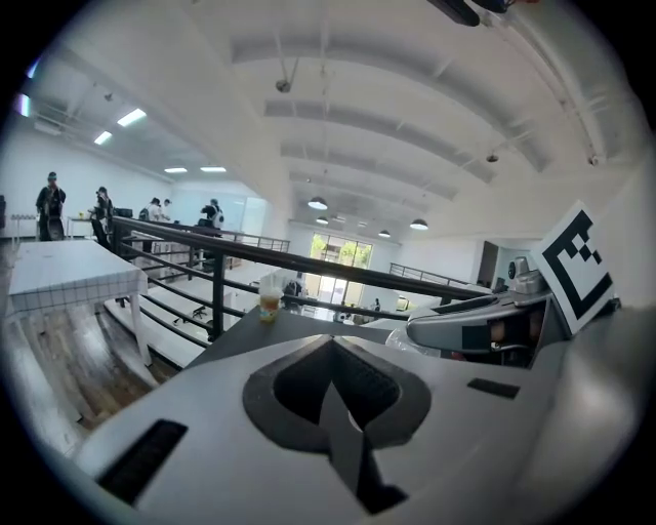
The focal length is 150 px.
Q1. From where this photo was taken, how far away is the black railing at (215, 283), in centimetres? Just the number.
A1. 79.6

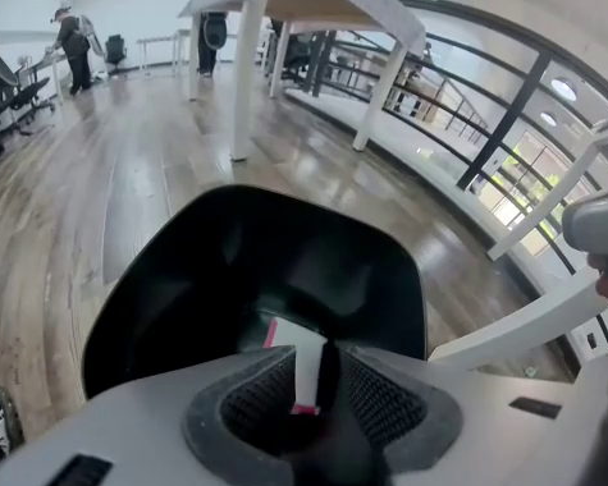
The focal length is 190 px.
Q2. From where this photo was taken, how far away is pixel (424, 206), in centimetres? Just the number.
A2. 80.3

